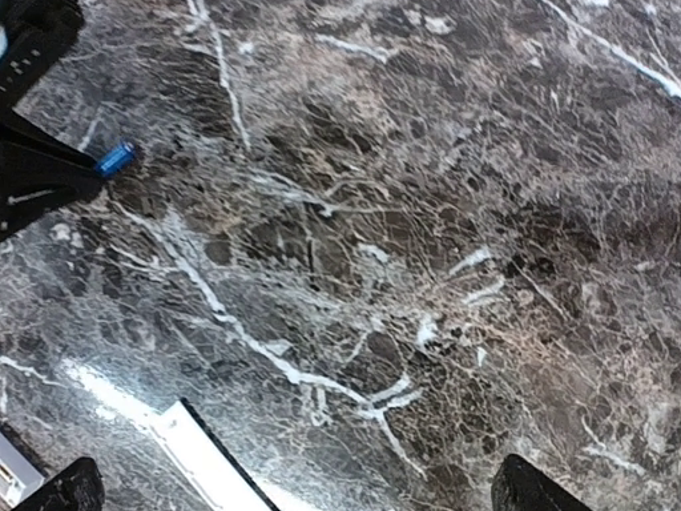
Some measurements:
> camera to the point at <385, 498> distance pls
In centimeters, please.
21.9 cm
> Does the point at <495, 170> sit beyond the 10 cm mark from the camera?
Yep
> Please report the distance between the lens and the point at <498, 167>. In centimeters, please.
22.1 cm
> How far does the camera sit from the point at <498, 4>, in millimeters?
224 mm
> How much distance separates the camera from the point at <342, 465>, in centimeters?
22.2 cm
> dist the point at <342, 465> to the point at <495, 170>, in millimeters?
170 mm
